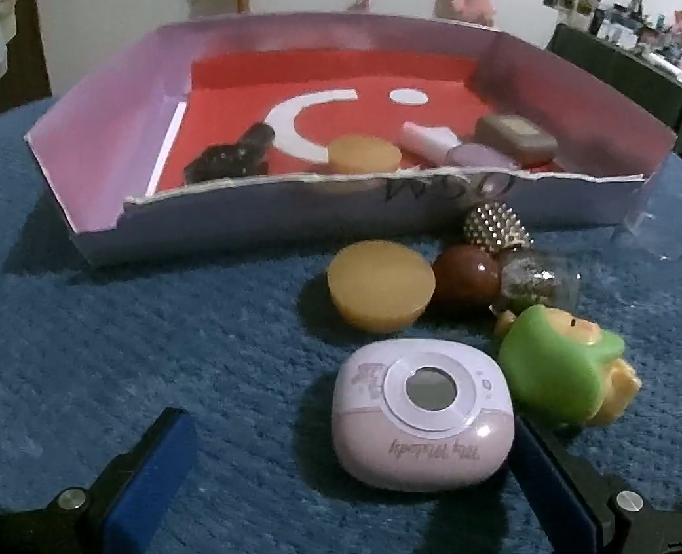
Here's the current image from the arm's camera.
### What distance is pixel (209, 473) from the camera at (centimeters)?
10.2 cm

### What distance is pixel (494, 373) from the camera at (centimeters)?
10.5 cm

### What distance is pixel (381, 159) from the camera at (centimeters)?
19.4 cm

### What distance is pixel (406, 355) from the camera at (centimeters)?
10.9 cm

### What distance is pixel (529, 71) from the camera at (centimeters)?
28.8 cm

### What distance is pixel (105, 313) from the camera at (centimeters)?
13.9 cm

